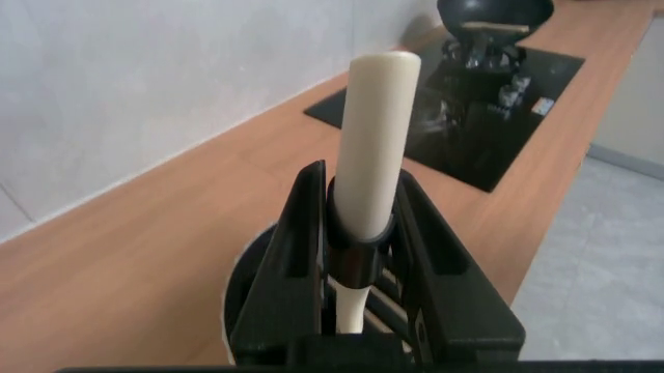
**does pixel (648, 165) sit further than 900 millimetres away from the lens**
yes

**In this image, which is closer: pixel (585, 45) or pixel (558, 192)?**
pixel (558, 192)

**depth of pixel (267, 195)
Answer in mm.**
about 547 millimetres

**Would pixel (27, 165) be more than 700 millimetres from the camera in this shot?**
no

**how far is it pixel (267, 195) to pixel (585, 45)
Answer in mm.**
about 980 millimetres

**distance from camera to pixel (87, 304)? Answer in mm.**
about 393 millimetres

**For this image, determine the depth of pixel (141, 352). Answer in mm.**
about 350 millimetres

